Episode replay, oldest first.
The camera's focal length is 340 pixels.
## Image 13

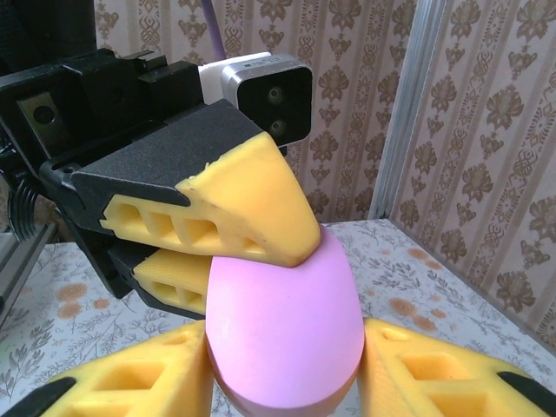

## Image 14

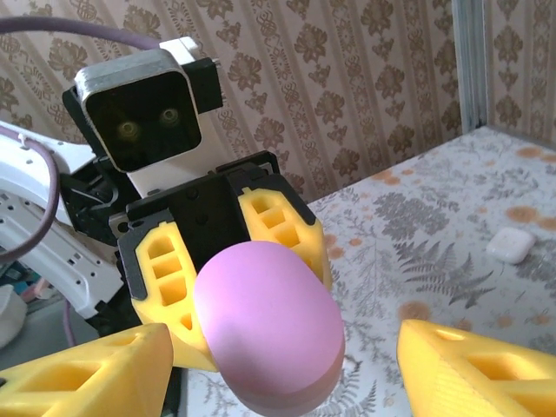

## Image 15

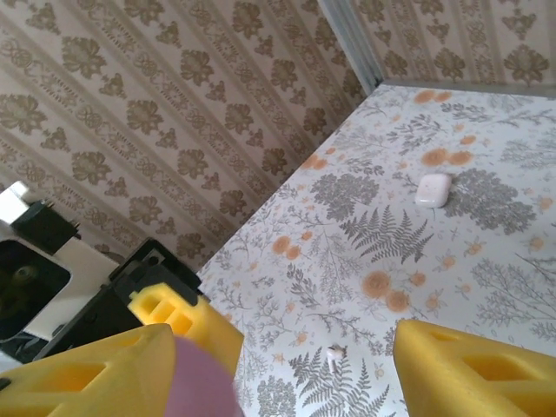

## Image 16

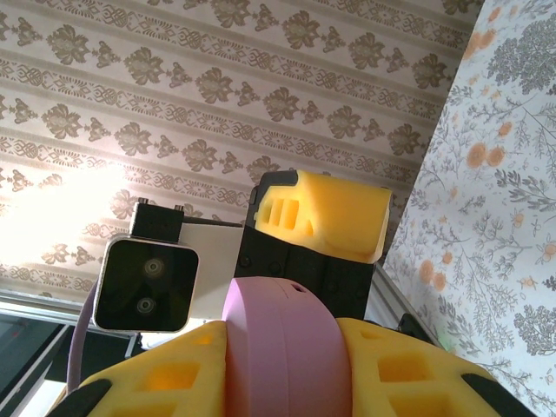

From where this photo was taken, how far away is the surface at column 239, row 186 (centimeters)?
I'd say 72.5cm.

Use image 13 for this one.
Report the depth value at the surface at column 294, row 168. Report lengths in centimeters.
It's 76.2cm away.

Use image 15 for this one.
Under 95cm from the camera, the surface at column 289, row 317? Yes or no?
yes

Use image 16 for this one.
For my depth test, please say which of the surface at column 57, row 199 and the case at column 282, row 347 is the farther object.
The surface at column 57, row 199 lies farther out.

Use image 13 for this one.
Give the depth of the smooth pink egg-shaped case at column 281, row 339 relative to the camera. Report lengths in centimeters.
The smooth pink egg-shaped case at column 281, row 339 sits about 7.7cm away.

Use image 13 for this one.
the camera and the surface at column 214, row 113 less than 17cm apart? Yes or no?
yes

